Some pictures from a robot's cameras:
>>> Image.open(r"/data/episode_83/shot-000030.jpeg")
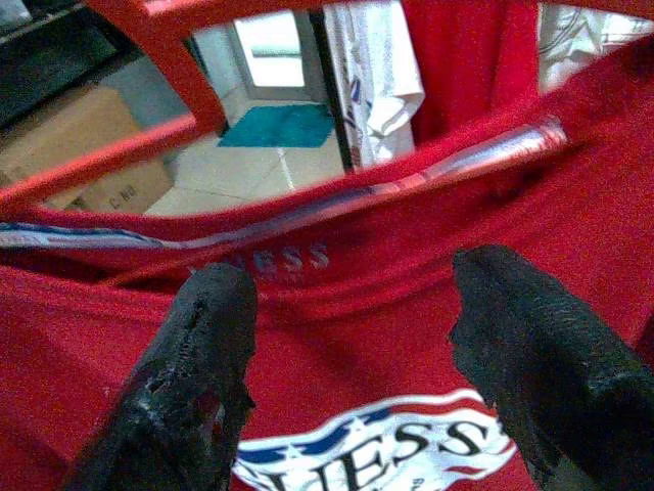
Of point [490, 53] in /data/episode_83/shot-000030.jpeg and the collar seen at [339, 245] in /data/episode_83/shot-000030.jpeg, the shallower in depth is the collar seen at [339, 245] in /data/episode_83/shot-000030.jpeg.
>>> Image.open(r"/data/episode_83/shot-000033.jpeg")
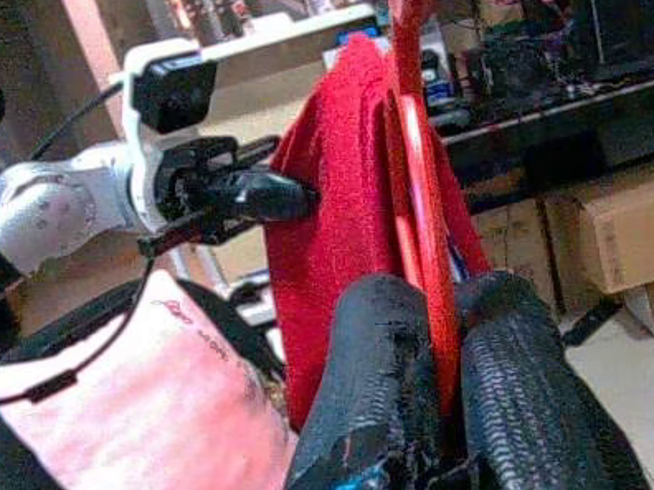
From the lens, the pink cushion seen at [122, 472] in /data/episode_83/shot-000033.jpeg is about 80 cm away.
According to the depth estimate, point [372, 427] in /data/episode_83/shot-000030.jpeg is 21 cm from the camera.
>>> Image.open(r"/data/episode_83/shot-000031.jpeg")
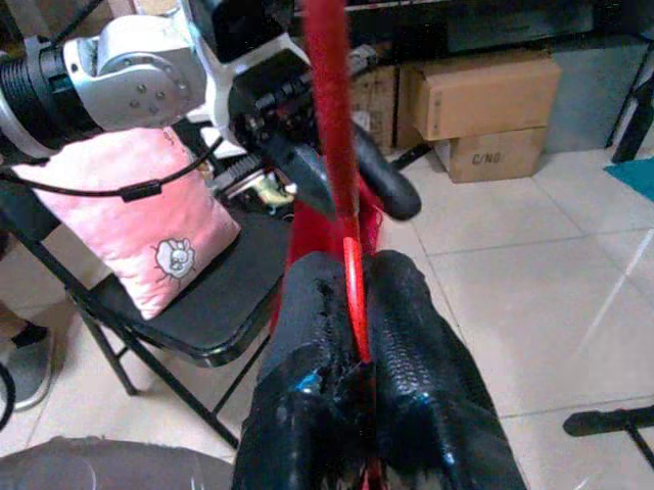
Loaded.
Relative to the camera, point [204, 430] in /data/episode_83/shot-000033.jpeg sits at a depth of 84 cm.
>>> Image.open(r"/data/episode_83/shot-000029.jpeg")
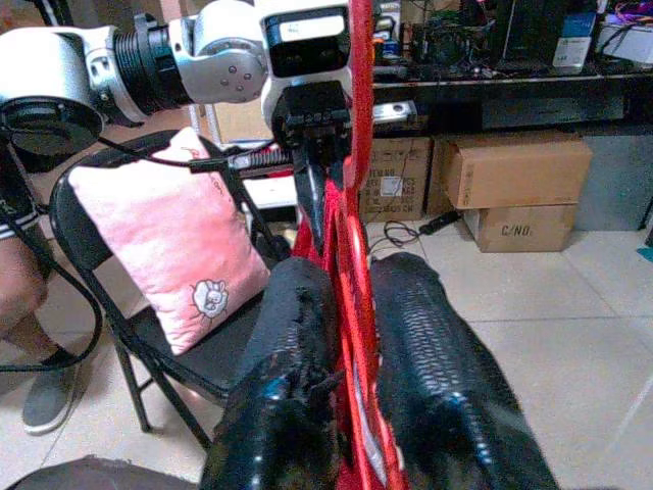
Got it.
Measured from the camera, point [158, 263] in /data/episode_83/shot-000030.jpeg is 13 cm away.
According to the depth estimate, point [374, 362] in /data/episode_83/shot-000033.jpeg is 7 cm from the camera.
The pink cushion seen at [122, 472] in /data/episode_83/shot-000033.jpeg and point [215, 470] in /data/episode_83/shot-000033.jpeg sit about 10 cm from each other.
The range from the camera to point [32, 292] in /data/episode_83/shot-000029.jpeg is 96 cm.
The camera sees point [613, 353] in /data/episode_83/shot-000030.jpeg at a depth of 6 cm.
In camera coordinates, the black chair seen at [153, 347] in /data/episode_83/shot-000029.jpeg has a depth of 84 cm.
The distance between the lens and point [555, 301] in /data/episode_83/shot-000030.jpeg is 7 cm.
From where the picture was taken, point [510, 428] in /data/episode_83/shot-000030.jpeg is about 8 cm away.
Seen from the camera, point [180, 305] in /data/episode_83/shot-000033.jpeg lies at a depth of 92 cm.
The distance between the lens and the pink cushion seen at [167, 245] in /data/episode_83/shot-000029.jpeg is 78 cm.
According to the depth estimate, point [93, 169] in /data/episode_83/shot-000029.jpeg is 77 cm from the camera.
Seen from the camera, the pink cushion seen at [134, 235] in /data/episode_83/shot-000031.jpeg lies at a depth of 74 cm.
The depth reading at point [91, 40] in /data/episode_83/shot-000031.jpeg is 26 cm.
